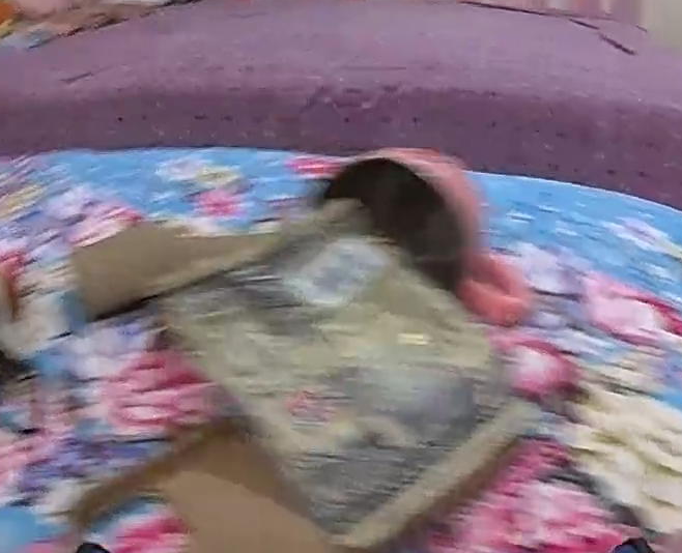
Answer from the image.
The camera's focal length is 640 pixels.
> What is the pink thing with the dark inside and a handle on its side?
It looks like a mug
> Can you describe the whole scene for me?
A blurry view shows an open cardboard box with its flaps spread out, lying on a blue fabric covered in pink and white flowers. A pink mug with a dark interior lies on its side just behind the box. Beyond the floral fabric there is a purple surface.
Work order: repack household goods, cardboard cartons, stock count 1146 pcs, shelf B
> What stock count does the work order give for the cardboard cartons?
1146 pcs
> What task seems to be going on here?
Possibly packing or unpacking a box
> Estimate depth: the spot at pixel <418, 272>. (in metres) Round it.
roughly 0.25 m
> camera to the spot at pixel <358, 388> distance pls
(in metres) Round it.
roughly 0.22 m
